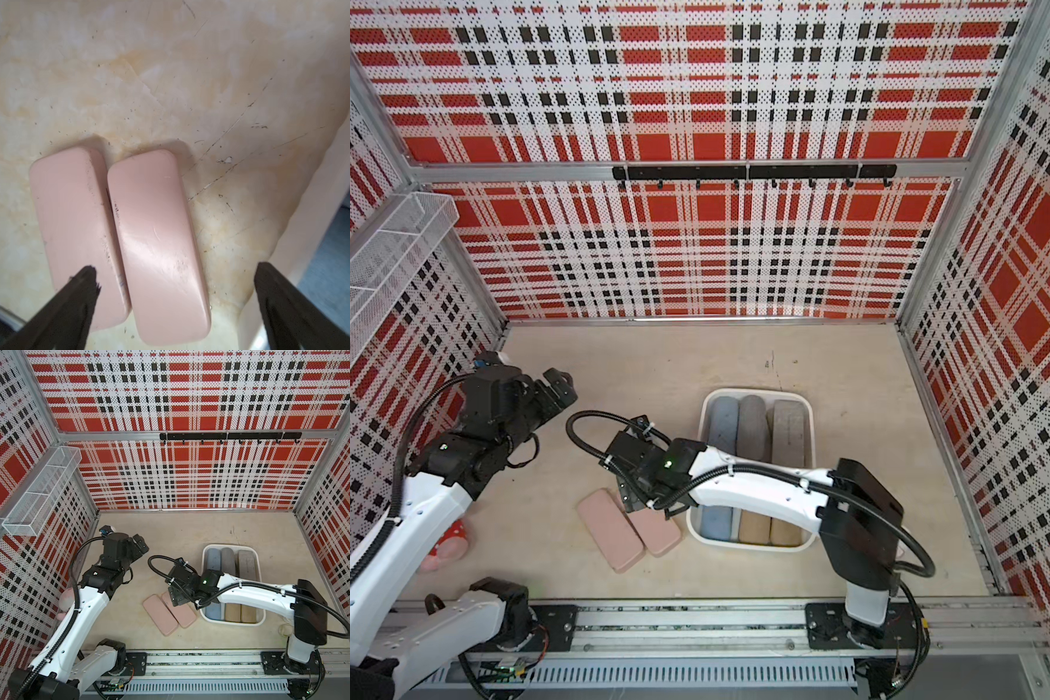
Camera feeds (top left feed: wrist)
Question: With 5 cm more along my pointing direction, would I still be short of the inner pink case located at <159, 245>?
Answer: Yes.

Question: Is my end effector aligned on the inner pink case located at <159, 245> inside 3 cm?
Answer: No.

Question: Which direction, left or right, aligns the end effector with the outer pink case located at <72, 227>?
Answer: Left.

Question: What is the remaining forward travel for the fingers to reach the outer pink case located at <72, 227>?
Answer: 9 cm.

